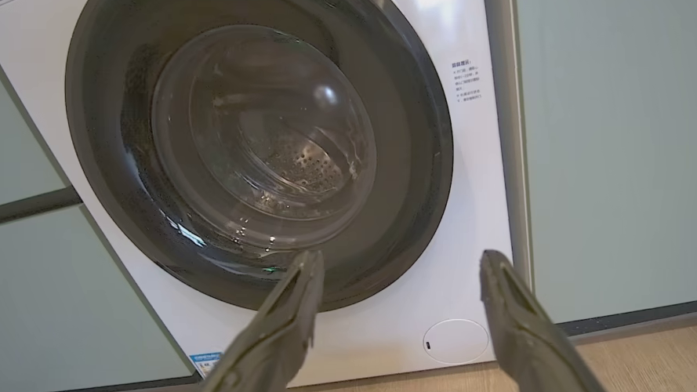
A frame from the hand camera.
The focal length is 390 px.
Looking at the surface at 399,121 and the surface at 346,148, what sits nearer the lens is the surface at 399,121.
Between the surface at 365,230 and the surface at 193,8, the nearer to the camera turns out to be the surface at 193,8.
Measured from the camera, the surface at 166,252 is 59.9 cm away.
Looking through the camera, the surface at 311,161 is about 54.9 cm away.
